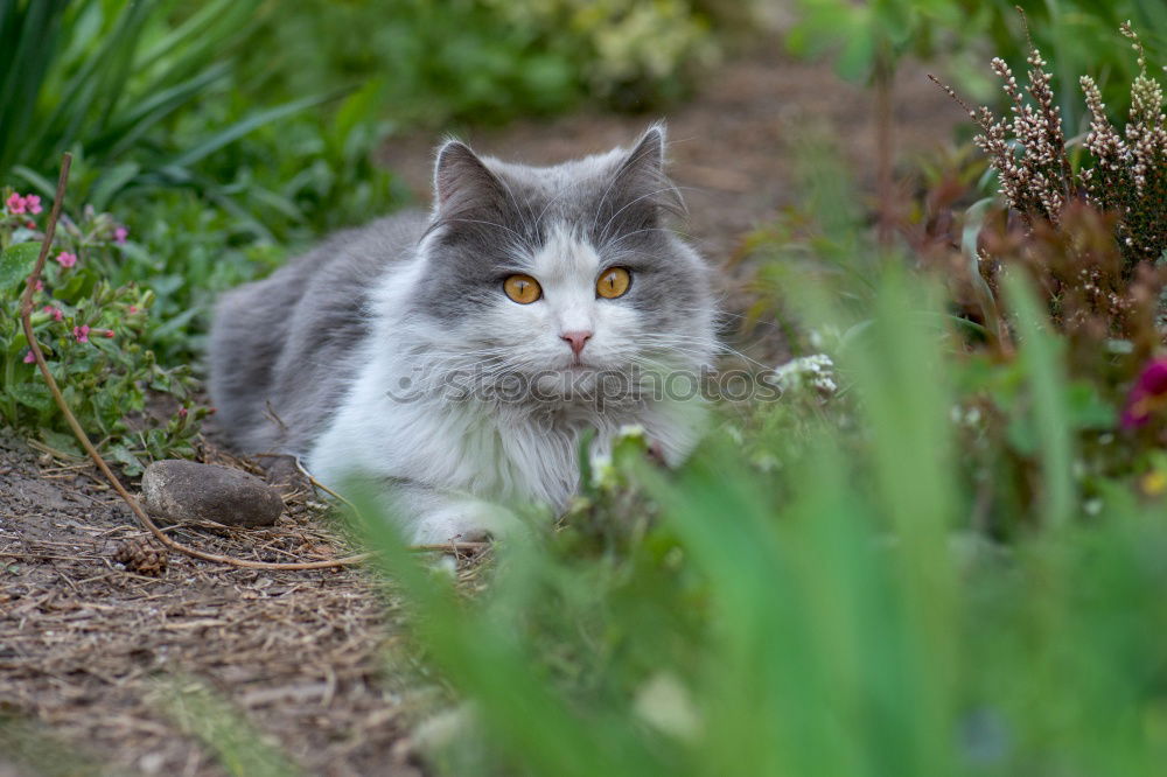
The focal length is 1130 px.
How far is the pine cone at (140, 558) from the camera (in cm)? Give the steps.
Endpoints: (116, 549), (167, 566)
Actual size ≈ 11.8 cm
Size in pixels = √((167 - 116)² + (566 - 549)²) = 54 px
Depth = focal length · actual size / size in pixels = 1130 · 11.8 / 54 = 246.9 cm
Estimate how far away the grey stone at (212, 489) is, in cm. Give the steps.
Endpoints: (141, 490), (281, 498)
Actual size ≈ 34.2 cm
Size in pixels = √((281 - 141)² + (498 - 490)²) = 140 px
Depth = focal length · actual size / size in pixels = 1130 · 34.2 / 140 = 276.0 cm
